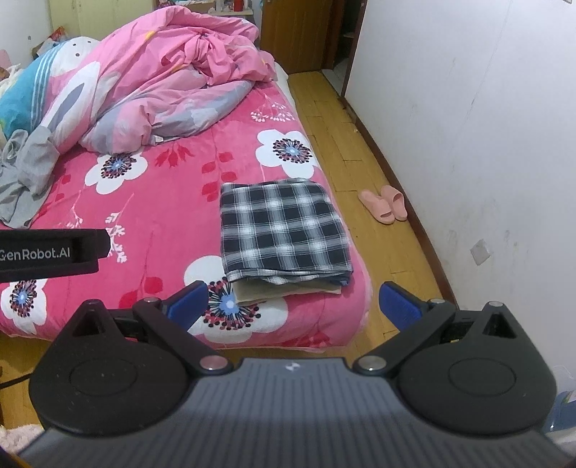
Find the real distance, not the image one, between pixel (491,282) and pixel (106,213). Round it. 1.36 m
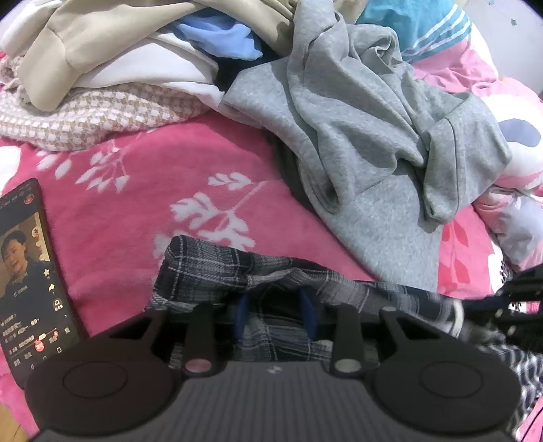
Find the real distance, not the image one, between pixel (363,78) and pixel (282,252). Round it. 0.24 m
